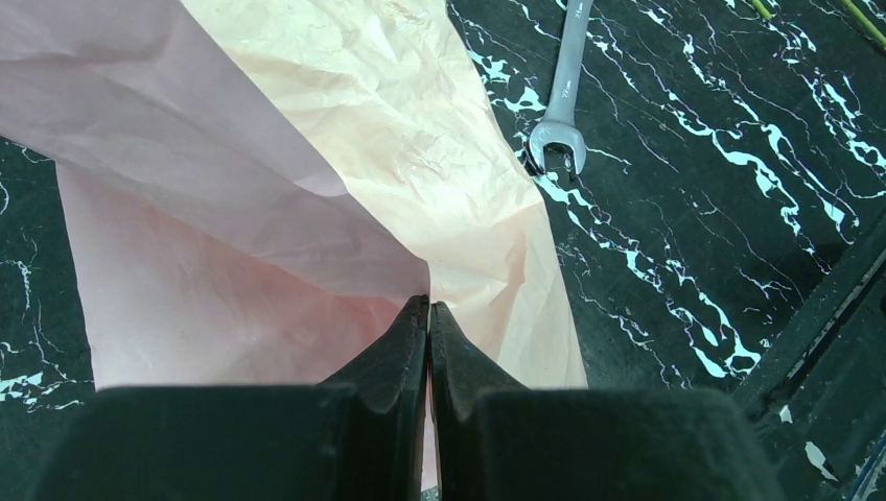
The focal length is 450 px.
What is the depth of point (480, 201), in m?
0.228
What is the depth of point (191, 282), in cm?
24.8
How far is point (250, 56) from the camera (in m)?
0.219
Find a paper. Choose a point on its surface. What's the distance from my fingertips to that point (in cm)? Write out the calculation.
Where the fingertips would meet: at (427, 308), depth ≈ 14.9 cm
Paper: at (248, 277), depth ≈ 25.2 cm
Forward = object depth − fingertip depth = 25.2 − 14.9 = 10.3 cm
Right of the fingertips ≈ -10.2 cm
Down from the fingertips ≈ -0.5 cm
Total distance = √(forward² + right² + down²) = √(10.3² + (-10.2)² + (-0.5)²) = 14.5 cm
